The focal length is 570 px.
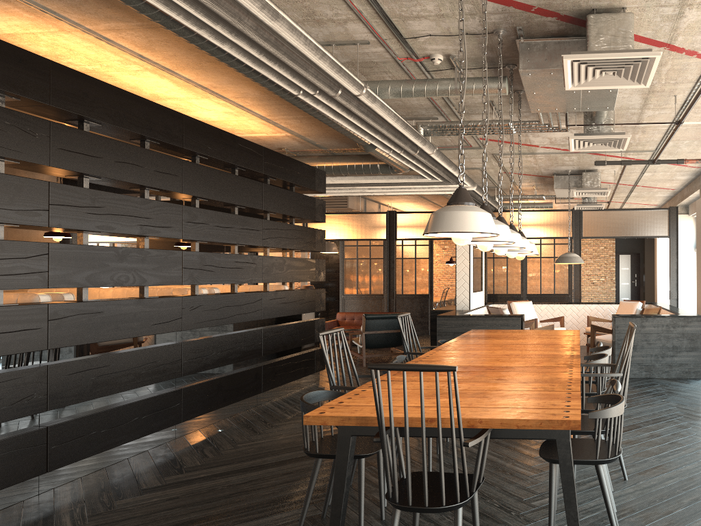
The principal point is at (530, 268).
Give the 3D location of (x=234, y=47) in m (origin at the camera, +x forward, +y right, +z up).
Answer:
(3.42, -1.79, 1.33)

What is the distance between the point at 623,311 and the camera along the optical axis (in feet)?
33.5

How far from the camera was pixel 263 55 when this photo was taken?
11.5 ft

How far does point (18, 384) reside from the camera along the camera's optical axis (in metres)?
3.40

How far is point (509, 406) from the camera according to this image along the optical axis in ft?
8.21

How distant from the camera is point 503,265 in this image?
12985mm

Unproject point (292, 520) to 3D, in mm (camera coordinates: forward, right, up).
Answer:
(3183, -1328, -1408)

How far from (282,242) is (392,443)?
488 centimetres

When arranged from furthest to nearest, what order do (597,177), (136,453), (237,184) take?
(597,177), (237,184), (136,453)

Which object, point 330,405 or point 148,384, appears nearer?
point 330,405

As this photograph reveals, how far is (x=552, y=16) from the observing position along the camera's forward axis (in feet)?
12.5

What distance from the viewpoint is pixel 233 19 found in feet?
9.73

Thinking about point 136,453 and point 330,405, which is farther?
point 136,453

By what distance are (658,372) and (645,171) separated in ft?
11.9

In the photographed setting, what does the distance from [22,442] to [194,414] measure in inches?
61.1

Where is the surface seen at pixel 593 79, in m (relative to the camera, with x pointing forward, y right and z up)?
(3.95, 0.43, 1.31)

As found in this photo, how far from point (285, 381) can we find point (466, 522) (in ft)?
13.5

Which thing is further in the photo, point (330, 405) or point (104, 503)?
point (104, 503)

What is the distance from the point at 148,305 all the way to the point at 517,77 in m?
3.50

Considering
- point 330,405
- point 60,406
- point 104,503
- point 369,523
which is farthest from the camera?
point 60,406

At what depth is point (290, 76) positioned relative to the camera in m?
3.87

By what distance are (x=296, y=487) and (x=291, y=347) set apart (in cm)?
324

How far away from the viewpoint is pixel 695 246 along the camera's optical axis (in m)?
12.4
